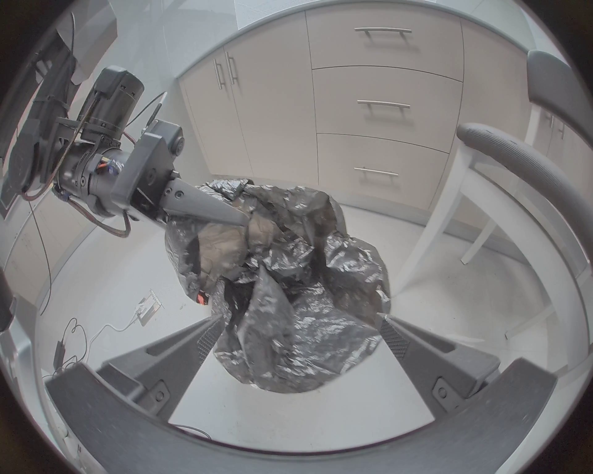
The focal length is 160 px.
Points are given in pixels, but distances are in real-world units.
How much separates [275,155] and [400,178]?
1.689 feet

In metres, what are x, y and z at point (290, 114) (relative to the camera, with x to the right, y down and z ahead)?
(-0.024, -0.456, 0.506)

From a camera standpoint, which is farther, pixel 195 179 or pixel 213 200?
pixel 195 179

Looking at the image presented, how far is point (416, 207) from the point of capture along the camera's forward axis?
20.28 inches

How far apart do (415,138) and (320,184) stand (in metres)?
0.398

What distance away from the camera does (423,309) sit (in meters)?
0.369

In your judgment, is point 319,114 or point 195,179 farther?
point 195,179

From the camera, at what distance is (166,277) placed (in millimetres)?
551

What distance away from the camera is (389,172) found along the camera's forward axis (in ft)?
1.582

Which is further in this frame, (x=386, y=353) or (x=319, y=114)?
(x=319, y=114)

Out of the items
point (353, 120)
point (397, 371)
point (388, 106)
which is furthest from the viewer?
point (353, 120)

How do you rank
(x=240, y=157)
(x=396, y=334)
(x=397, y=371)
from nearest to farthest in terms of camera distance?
1. (x=396, y=334)
2. (x=397, y=371)
3. (x=240, y=157)

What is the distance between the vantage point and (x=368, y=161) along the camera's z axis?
1.651ft

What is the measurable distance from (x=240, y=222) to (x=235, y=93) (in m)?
0.736

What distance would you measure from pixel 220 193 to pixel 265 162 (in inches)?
25.83

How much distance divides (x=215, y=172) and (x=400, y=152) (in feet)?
3.356

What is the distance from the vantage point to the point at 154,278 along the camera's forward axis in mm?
552

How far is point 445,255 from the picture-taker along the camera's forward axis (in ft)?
1.554

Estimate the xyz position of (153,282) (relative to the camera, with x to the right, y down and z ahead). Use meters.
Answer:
(-0.614, 0.191, 0.535)

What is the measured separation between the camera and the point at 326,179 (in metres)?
0.636

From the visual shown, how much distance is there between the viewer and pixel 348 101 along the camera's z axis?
1.294ft

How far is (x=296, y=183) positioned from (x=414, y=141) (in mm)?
510

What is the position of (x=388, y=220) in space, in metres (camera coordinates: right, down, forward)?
(0.396, -0.074, 0.639)
